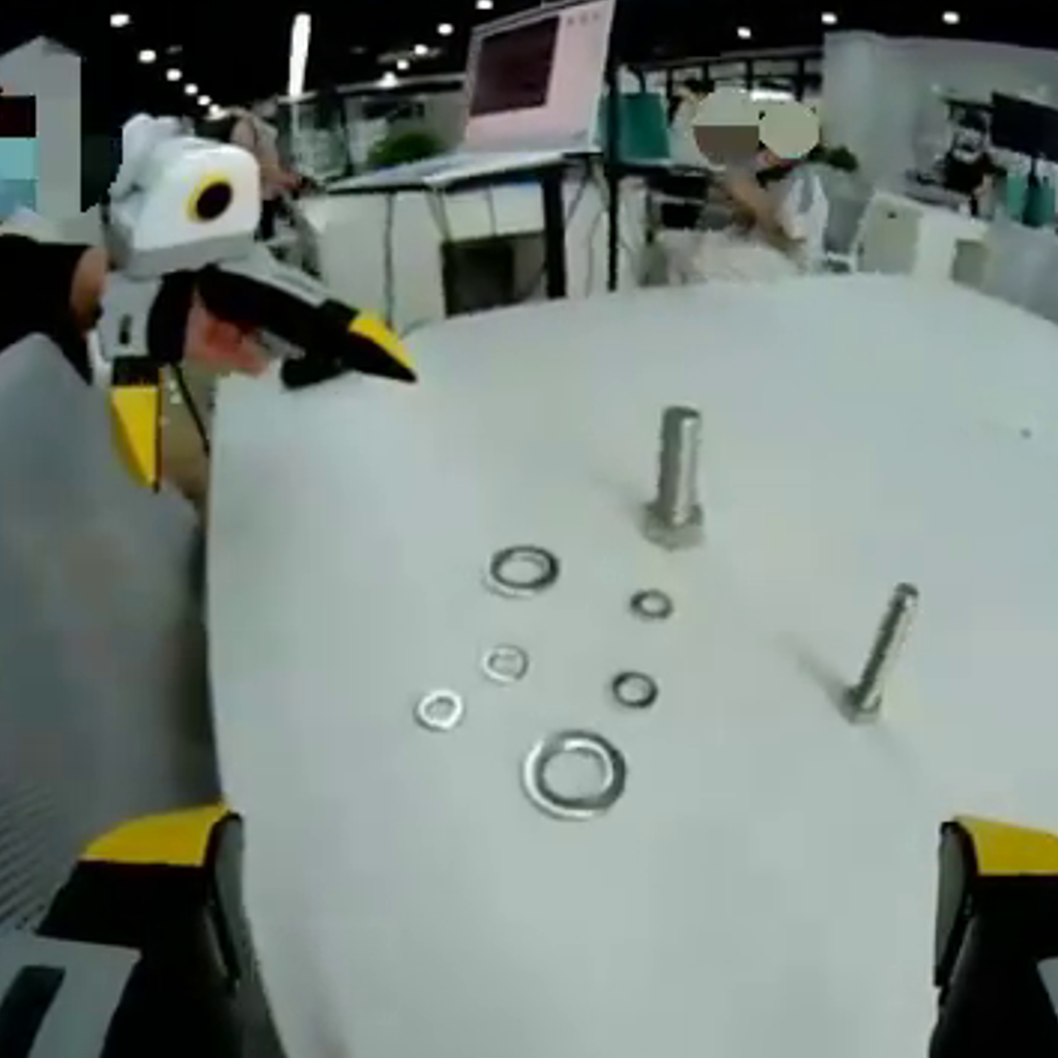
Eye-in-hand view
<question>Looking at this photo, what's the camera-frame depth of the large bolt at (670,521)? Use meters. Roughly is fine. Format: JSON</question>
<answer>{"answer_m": 0.31}</answer>
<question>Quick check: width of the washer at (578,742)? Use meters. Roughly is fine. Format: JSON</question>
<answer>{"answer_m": 0.04}</answer>
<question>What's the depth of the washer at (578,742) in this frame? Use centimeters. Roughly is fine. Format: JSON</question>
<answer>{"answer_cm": 23}</answer>
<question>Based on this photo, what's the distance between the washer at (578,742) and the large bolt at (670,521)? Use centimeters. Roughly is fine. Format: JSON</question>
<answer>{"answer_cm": 13}</answer>
